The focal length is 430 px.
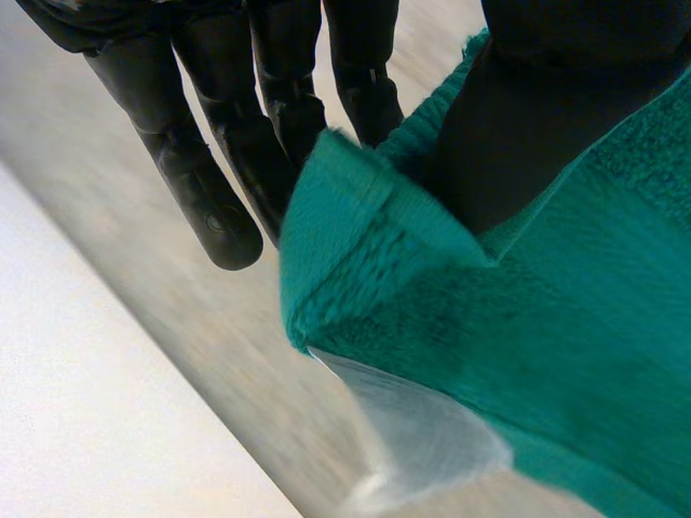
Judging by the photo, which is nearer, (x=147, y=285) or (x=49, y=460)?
(x=49, y=460)

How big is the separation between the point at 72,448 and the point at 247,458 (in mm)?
215

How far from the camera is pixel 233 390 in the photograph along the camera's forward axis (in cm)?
60.0

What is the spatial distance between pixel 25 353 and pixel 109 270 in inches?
6.02

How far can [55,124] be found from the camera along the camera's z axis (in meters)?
0.64

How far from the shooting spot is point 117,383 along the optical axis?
565 mm

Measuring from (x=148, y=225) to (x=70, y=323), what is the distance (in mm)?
169

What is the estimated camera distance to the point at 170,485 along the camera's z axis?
0.53 metres

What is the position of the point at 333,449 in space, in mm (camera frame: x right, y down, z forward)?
(-18, 253, 572)

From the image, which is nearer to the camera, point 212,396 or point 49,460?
point 49,460

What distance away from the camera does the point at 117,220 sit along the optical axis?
0.63 meters

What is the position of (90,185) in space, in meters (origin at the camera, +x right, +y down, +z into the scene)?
(-0.386, -0.117, 0.633)

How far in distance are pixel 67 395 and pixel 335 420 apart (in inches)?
13.52

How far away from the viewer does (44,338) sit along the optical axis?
0.55m

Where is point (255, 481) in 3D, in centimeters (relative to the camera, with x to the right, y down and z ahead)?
(-12.5, 30.1, 57.7)

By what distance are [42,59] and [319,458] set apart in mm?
719

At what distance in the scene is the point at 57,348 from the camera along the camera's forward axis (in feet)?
1.81

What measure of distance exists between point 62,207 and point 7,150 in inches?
5.14

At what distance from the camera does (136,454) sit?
21.03 inches

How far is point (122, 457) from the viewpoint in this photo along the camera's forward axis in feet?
1.73
